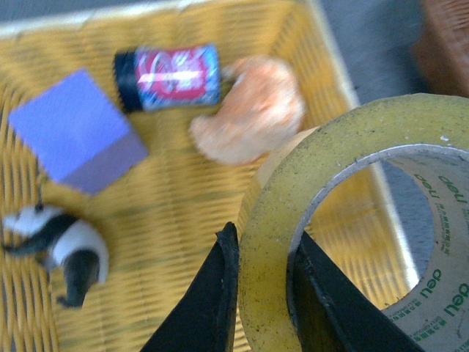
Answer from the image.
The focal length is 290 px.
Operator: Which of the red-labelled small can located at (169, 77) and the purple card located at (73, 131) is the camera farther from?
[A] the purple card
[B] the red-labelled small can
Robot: [B]
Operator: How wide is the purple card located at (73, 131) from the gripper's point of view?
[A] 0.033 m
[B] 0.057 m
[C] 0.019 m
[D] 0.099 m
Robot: [B]
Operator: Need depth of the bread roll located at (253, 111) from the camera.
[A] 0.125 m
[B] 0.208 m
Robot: [B]
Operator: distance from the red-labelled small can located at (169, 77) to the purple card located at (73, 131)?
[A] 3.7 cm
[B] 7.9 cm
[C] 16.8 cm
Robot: [B]
